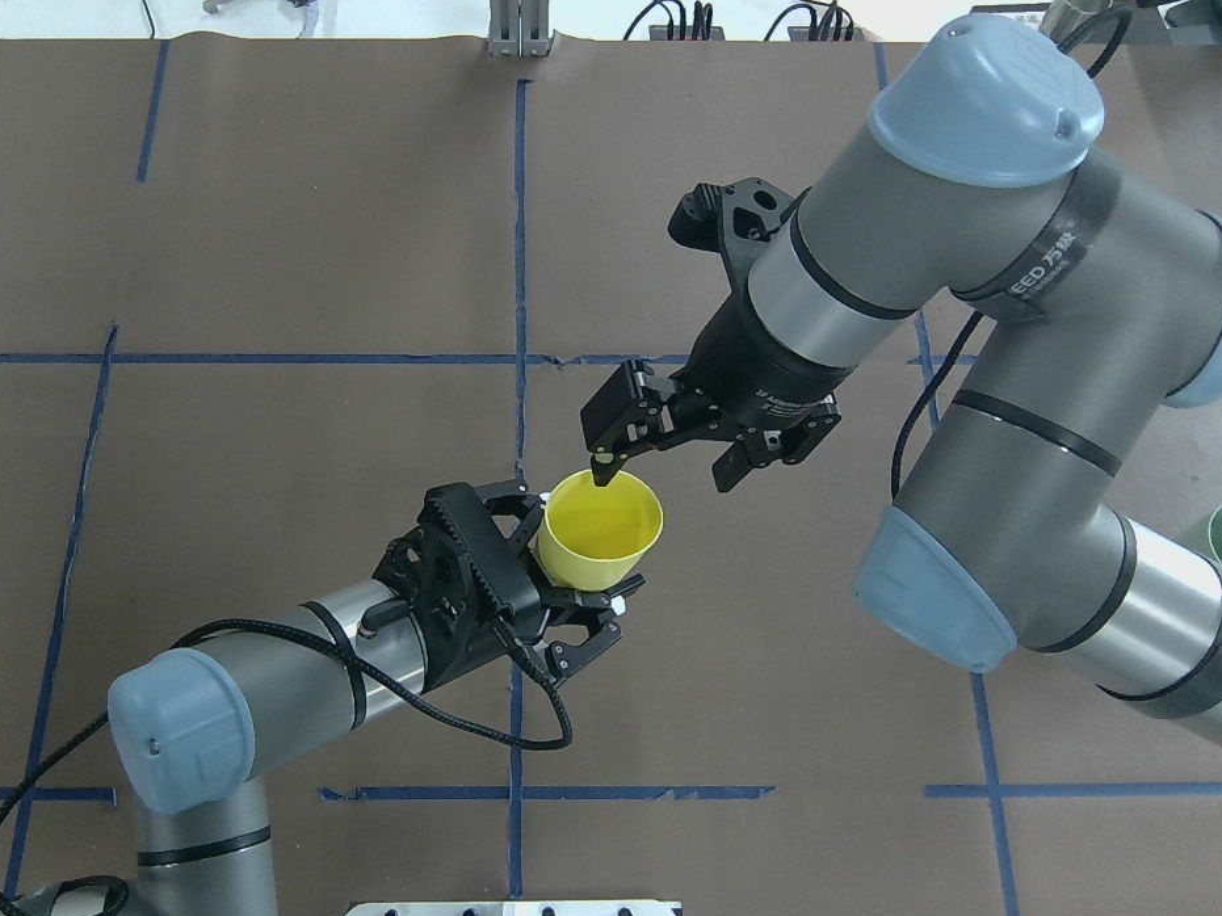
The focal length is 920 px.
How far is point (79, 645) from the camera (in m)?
0.793
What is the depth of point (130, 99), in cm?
100.8
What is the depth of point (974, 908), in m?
0.727
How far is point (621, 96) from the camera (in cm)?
102.1
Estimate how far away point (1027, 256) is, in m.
0.373
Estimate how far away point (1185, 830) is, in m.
0.751
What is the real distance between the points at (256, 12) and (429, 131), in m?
0.396
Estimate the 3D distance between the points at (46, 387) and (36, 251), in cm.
15.6
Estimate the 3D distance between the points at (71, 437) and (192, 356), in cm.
13.3
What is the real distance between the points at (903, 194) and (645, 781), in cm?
53.9
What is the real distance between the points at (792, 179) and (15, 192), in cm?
82.1
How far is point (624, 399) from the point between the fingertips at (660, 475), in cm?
11.3
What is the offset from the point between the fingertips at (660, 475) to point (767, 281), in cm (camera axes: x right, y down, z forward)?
3.0, -9.6, -16.4
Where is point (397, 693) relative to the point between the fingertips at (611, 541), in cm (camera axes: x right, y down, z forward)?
-12.8, 7.2, -14.1
